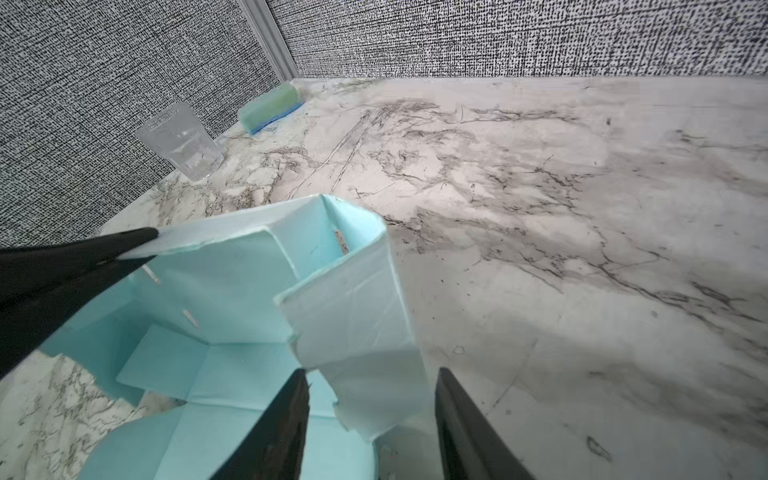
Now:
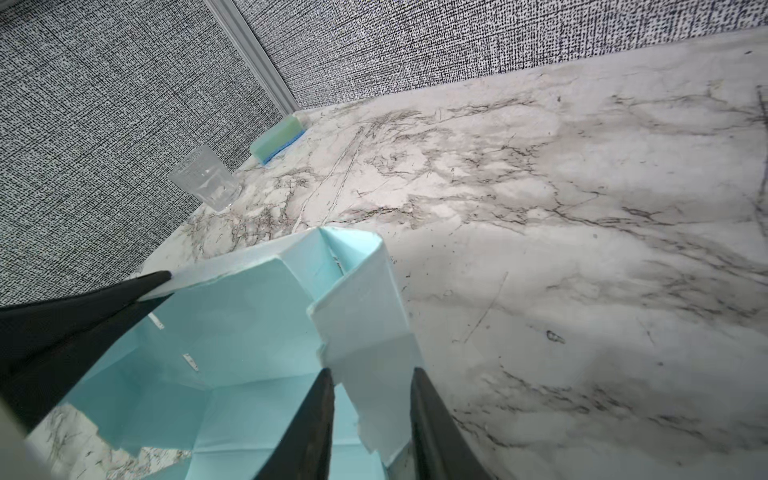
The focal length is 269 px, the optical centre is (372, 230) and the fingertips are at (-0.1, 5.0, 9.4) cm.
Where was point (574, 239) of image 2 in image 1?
[626, 312]
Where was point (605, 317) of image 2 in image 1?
[668, 435]
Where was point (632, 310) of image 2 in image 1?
[706, 434]
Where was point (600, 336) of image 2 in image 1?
[660, 462]
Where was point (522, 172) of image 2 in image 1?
[560, 207]
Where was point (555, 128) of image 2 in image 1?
[603, 158]
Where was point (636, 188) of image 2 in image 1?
[709, 258]
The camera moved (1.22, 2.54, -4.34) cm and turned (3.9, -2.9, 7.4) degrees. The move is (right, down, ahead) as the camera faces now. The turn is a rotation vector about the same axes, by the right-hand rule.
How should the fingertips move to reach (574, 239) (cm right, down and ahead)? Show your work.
Match in image 1: (626, 312)
Lens distortion: small
With the camera's turn undone = (626, 312) rotated by (-3.9, 2.9, -7.4) degrees = (669, 300)
Disparity in x = 669 - 574 = 95 px
Pixels from centre = 669 - 372 = 297 px
Depth = (focal length * move right - pixels from centre * move ahead) / disparity = (269 * 1.22 - 297 * (-4.34)) / 95 = (328.18 - (-1288.98)) / 95 = 1617.16 / 95 = 17.0 cm
Right of the camera = (x - centre x) * depth / focal length = (574 - 372) * 17.0 / 269 = 12.8 cm
Down from the camera = (y - centre y) * depth / focal length = (239 - 230) * 17.0 / 269 = 0.6 cm
Offset = (right, down, depth) - fingertips = (12.8, 0.6, 17.0) - (-0.1, 5.0, 9.4) = (12.9, -4.4, 7.6) cm
Between the fingers? no
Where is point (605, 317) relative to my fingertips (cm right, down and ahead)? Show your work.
Match in image 1: (668, 435)
Lens distortion: small
With the camera's turn undone = (668, 435) rotated by (-3.9, 2.9, -7.4) degrees = (747, 434)
Disparity in x = 747 - 605 = 142 px
Pixels from centre = 747 - 372 = 375 px
Depth = (focal length * move right - pixels from centre * move ahead) / disparity = (269 * 1.22 - 375 * (-4.34)) / 142 = (328.18 - (-1627.5)) / 142 = 1955.68 / 142 = 13.8 cm
Right of the camera: about 12.0 cm
Down from the camera: about 4.2 cm
Offset = (right, down, depth) - fingertips = (12.0, 4.2, 13.8) - (-0.1, 5.0, 9.4) = (12.1, -0.8, 4.4) cm
Between the fingers? no
